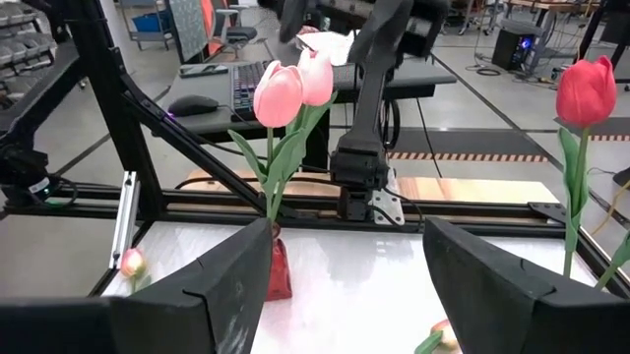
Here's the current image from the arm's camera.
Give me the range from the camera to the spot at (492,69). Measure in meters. roughly 4.13 m
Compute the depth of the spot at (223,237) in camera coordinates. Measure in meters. roughly 0.54 m
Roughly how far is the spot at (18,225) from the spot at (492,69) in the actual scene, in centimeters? roughly 491 cm
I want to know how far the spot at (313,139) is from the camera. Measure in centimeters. roughly 81 cm
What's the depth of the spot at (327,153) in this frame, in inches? roughly 34 in
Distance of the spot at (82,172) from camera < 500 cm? yes
